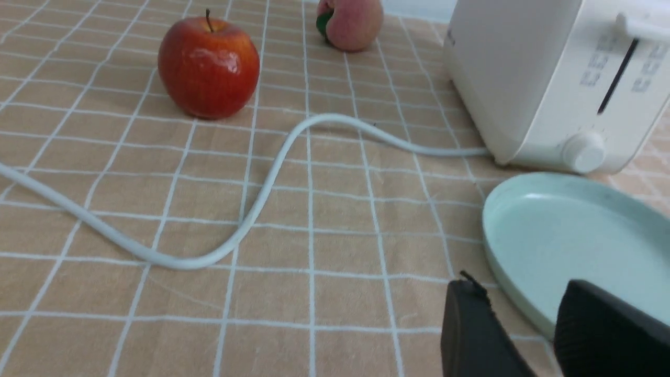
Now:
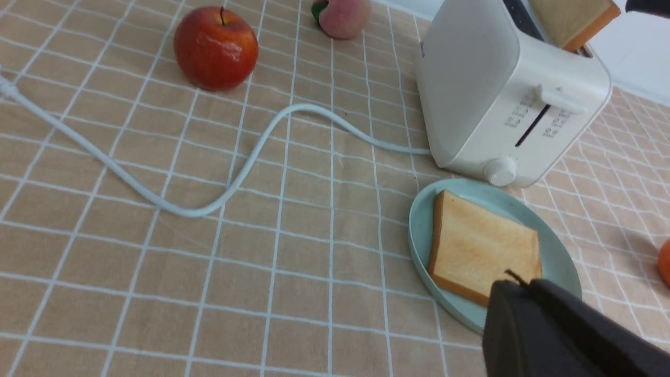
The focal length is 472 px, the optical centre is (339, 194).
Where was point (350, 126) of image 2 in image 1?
[383, 135]
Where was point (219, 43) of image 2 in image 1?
[209, 51]
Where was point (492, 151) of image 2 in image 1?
[569, 126]
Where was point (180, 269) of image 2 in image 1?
[181, 342]
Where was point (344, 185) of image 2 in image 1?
[389, 203]
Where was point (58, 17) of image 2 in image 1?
[29, 68]
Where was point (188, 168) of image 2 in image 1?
[187, 209]
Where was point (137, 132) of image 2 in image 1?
[121, 174]
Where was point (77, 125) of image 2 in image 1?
[44, 176]
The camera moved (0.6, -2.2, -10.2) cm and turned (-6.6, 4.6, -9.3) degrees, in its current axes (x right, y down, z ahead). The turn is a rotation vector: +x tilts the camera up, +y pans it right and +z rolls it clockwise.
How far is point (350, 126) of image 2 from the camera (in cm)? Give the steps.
In image 1: (383, 135)
Lens distortion: small
With the camera's turn undone = (383, 135) rotated by (6.6, -4.6, 9.3) degrees = (359, 84)
Parallax in y = 84 − 126 = -42 px
Pixels from centre = 84 − 194 = -110 px
Depth = (focal length × move down − pixels from centre × move ahead) ÷ parallax = (472 × (-2.2) − (-110) × (-10.2)) ÷ (-42) = (-1038.4 − 1122) ÷ (-42) = -2160.4 ÷ (-42) = 51.4 cm
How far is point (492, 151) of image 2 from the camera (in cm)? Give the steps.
In image 1: (569, 126)
Lens distortion: small
With the camera's turn undone = (569, 126) rotated by (6.6, -4.6, 9.3) degrees = (540, 108)
Parallax in x = 540 − 492 = 48 px
Pixels from centre = 540 − 339 = 201 px
Depth = (focal length × move right − pixels from centre × move ahead) ÷ parallax = (472 × 0.6 − 201 × (-10.2)) ÷ 48 = (283.2 − (-2050.2)) ÷ 48 = 2333.4 ÷ 48 = 48.6 cm
